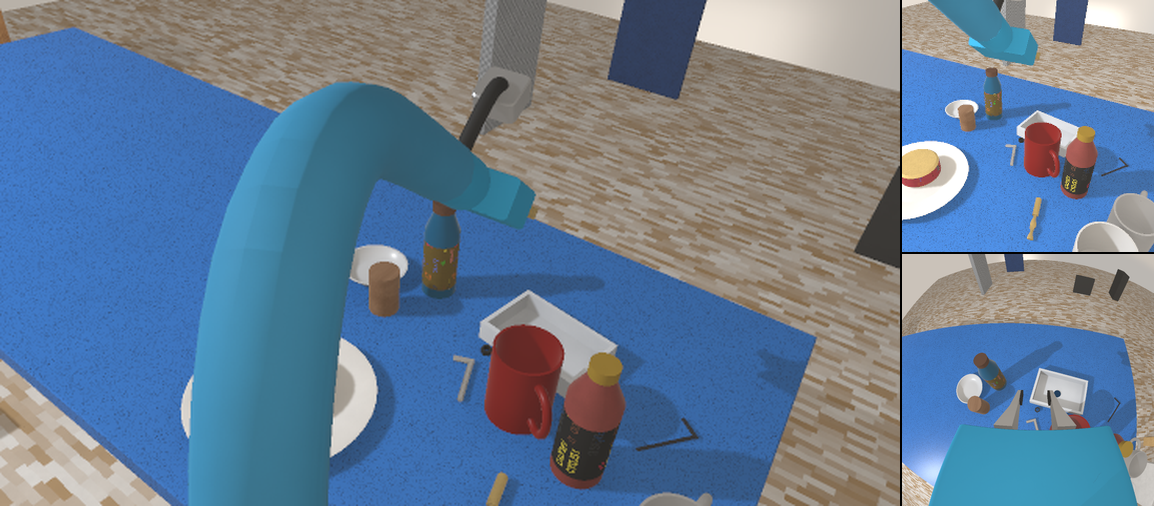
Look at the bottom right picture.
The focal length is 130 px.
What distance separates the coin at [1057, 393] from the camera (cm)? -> approx. 34.1 centimetres
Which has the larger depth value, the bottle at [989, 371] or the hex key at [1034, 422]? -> the hex key
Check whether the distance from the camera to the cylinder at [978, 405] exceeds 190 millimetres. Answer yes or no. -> yes
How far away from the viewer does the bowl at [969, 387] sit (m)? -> approx. 0.366 metres
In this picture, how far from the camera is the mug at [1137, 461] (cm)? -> approx. 21.7 centimetres
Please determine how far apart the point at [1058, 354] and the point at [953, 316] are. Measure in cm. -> approx. 232.1 centimetres
